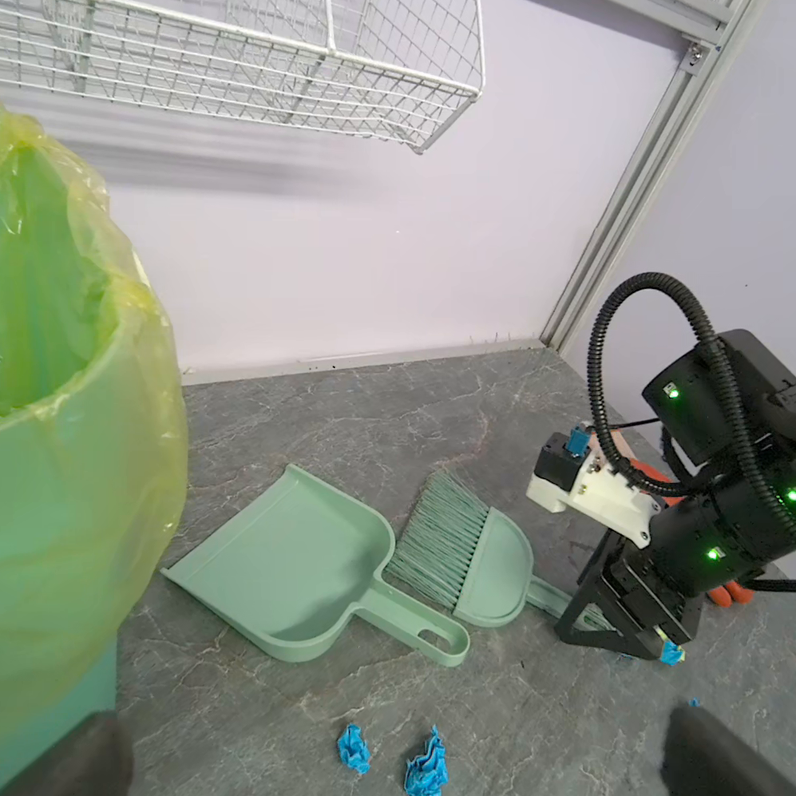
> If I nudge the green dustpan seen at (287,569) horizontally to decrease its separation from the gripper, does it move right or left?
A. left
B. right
B
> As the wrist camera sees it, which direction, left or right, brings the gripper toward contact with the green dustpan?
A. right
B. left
B
